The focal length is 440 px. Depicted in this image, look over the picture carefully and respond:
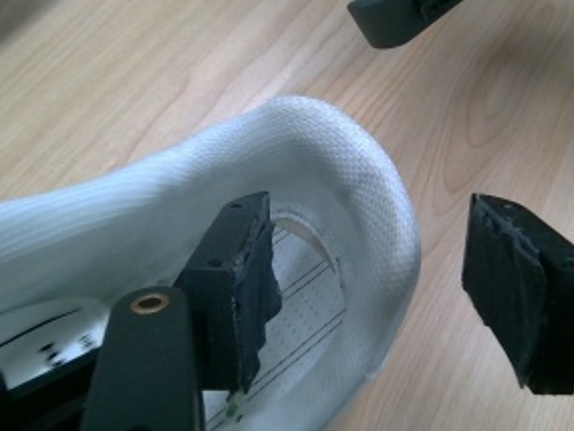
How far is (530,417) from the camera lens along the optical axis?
0.17m

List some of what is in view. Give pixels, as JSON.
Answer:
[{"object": "heel collar", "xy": [323, 150]}]

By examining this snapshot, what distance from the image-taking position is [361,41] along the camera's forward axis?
226 mm

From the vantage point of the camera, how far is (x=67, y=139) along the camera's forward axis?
0.616 feet

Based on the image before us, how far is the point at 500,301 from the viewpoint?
8.7cm

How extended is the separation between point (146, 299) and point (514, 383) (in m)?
0.17

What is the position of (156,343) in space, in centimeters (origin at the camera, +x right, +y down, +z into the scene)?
(-1.8, 1.8, 6.2)

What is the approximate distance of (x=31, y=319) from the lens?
117mm

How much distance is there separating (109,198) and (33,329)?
1.79 inches

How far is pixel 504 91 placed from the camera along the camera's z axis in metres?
0.23

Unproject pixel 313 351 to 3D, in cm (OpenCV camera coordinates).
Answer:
(1.0, 5.0, 16.1)

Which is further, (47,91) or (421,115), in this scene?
(421,115)

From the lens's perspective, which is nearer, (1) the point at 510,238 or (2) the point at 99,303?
(1) the point at 510,238

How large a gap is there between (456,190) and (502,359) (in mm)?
79

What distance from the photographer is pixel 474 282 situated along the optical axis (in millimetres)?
99

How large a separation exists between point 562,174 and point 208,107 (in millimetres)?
182

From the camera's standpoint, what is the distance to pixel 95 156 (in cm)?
18.7

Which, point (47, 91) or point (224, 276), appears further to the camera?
point (47, 91)
